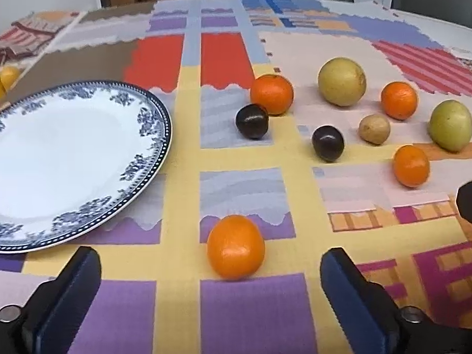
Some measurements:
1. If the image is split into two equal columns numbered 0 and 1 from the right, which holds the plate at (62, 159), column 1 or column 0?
column 1
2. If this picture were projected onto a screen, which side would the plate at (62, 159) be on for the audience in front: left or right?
left
